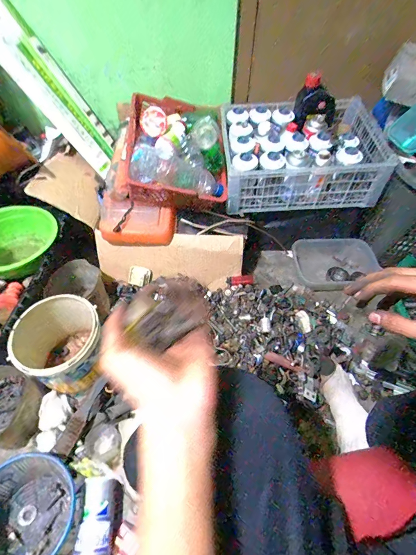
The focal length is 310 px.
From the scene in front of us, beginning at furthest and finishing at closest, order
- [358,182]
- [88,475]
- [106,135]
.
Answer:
[106,135] → [358,182] → [88,475]

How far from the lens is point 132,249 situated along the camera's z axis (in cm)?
87.3

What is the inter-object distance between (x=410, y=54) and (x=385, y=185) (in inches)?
11.17

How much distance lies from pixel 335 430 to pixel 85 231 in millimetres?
779

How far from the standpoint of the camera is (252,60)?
865 mm

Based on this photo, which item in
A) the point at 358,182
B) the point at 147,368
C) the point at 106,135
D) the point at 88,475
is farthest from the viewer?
the point at 106,135

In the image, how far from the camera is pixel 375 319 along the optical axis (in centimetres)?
33.2

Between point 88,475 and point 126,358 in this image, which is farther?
point 88,475

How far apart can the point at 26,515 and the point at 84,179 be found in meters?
0.814

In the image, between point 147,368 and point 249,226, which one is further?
point 249,226

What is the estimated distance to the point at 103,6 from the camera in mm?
814

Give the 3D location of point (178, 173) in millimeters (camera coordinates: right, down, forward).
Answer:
(-76, -267, 784)

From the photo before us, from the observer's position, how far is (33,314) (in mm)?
718

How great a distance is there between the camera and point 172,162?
2.566 ft

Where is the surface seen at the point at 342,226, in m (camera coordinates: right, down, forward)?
(0.399, -0.150, 0.907)

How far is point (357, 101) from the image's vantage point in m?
0.860

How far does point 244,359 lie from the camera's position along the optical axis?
754 millimetres

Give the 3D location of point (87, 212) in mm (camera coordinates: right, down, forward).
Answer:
(-337, -182, 858)

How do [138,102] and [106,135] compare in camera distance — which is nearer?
[138,102]

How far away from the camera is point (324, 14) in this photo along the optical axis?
0.634 m

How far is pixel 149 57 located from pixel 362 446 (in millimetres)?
1120

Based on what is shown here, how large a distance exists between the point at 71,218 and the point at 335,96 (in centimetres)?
84.2

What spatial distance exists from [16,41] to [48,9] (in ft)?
0.530
